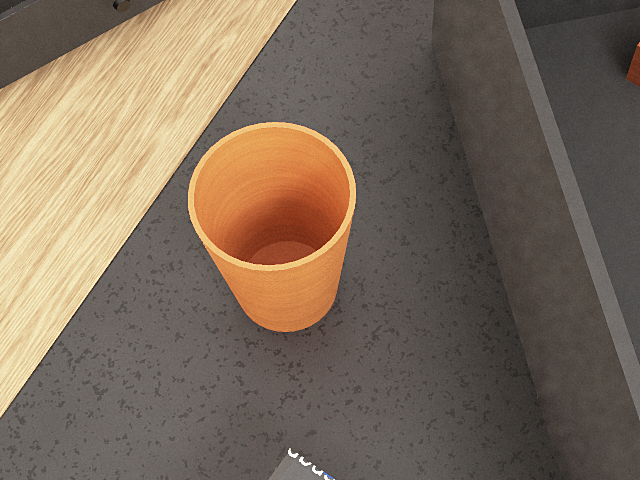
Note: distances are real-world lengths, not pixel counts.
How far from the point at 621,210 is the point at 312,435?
0.223 meters

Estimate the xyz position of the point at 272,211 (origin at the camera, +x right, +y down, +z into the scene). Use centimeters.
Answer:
(-2.7, -1.6, 65.6)

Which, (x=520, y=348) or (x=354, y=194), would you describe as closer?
(x=354, y=194)

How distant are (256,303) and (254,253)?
0.068m

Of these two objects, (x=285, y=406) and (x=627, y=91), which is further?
(x=627, y=91)

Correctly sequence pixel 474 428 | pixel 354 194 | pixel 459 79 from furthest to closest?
1. pixel 459 79
2. pixel 474 428
3. pixel 354 194

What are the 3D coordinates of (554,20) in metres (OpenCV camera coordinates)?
(0.148, -0.139, 0.741)

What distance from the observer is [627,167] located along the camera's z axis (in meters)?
0.697

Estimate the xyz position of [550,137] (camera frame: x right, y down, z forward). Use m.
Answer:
(0.101, -0.045, 0.515)

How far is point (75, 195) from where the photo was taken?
1.773m

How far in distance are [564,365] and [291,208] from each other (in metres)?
0.179

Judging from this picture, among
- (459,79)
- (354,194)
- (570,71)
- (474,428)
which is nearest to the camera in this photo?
(354,194)

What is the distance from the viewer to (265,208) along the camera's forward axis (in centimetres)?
65.2

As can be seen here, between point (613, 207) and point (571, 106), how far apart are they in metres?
0.072

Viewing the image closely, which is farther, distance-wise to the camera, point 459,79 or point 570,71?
point 570,71

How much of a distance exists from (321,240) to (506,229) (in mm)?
105

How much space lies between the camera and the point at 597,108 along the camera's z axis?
715 mm

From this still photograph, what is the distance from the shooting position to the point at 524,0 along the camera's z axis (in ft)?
2.348

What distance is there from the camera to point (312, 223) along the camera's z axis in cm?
65.9

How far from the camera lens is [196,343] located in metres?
0.662

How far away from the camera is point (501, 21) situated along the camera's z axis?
55.2 cm

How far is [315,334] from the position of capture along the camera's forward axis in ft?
2.170

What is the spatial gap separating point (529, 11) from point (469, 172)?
0.111 meters
